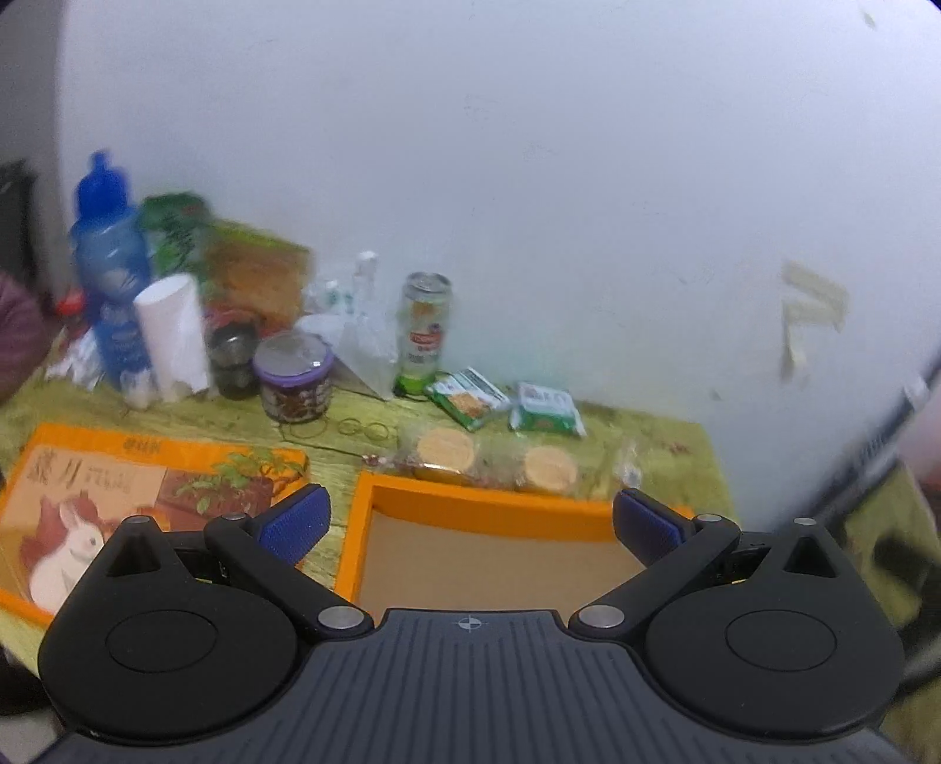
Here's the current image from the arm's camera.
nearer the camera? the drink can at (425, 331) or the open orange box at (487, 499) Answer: open orange box
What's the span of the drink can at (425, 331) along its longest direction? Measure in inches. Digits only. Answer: 6.7
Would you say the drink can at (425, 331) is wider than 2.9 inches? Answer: No
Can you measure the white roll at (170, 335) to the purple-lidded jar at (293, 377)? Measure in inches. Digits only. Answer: 7.0
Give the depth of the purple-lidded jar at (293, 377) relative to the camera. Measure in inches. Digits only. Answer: 19.0
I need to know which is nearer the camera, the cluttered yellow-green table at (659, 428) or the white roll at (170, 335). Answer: white roll
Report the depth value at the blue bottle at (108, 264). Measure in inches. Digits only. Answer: 14.9
